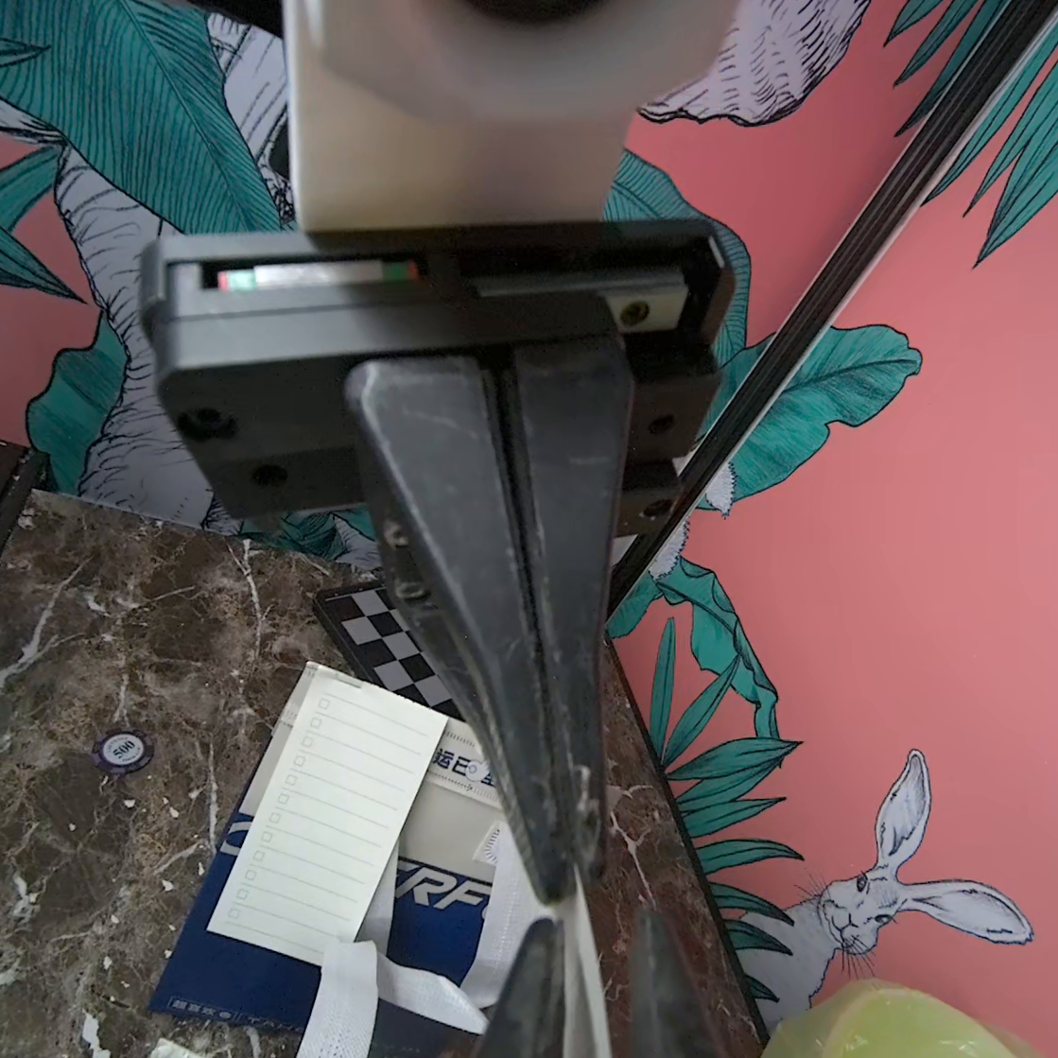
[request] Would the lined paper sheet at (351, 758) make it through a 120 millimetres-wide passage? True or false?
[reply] true
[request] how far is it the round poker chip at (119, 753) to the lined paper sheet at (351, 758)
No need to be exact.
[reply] about 302 millimetres
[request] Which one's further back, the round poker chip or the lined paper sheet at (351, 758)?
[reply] the round poker chip
